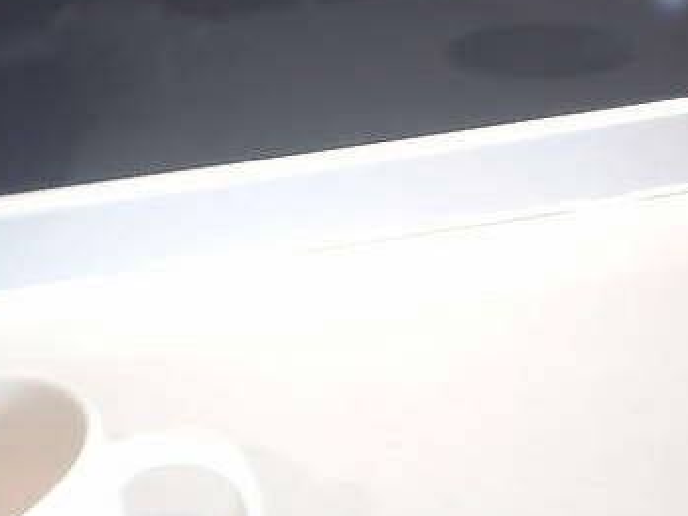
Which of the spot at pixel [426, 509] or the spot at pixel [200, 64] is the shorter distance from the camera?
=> The spot at pixel [426, 509].
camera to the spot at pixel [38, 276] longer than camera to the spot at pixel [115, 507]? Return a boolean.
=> True
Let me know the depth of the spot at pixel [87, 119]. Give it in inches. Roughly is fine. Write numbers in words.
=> Twenty inches.
